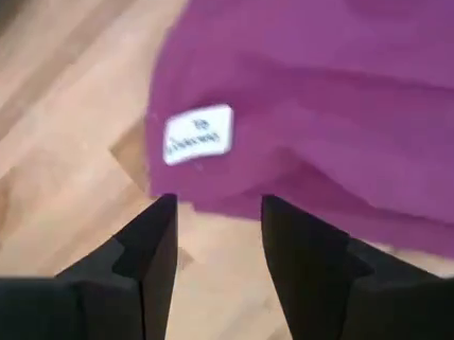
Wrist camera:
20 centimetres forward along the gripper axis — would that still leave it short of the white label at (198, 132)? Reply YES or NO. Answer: NO.
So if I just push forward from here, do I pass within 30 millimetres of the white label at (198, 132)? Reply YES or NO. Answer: YES.
